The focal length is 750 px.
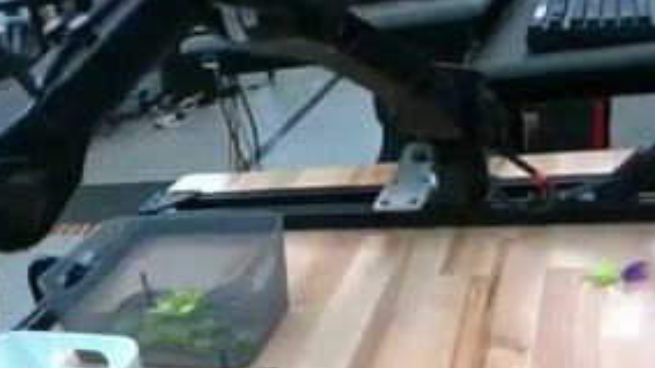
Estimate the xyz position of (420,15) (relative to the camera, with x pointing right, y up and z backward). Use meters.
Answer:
(0.120, 0.227, -1.084)

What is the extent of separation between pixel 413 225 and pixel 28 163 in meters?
0.494

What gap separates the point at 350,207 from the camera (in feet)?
2.657

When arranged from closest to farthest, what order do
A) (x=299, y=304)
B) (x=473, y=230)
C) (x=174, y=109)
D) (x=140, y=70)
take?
1. (x=140, y=70)
2. (x=299, y=304)
3. (x=473, y=230)
4. (x=174, y=109)

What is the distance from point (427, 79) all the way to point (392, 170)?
26.7cm

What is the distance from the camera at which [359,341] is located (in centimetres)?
60.6

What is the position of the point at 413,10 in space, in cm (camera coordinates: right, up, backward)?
(11.2, 23.6, -109.6)

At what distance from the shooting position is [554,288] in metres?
0.638

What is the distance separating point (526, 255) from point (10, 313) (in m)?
0.517

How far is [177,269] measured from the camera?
740mm

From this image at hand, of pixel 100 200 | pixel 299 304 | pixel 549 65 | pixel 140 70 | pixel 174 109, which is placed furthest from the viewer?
pixel 174 109

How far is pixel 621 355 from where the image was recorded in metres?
0.544

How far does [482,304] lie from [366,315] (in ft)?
0.310

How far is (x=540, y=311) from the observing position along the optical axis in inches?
23.94

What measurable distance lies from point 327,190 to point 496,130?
0.205 m

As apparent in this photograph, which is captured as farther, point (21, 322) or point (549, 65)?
point (549, 65)

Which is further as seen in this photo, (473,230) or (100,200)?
(100,200)

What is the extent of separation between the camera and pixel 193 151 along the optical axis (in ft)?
13.053

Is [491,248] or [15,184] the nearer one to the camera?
[15,184]

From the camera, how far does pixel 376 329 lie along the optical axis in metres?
0.620

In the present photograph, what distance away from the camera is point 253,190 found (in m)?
0.920

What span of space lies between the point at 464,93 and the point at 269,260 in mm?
238

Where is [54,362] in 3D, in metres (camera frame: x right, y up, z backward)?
(-0.206, -0.134, -0.534)
